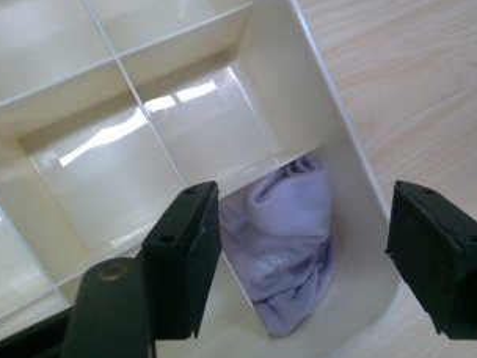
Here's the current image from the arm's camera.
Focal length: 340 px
- the crumpled lilac cloth width estimate: 4.7 centimetres
- the crumpled lilac cloth z-depth: 15.1 centimetres
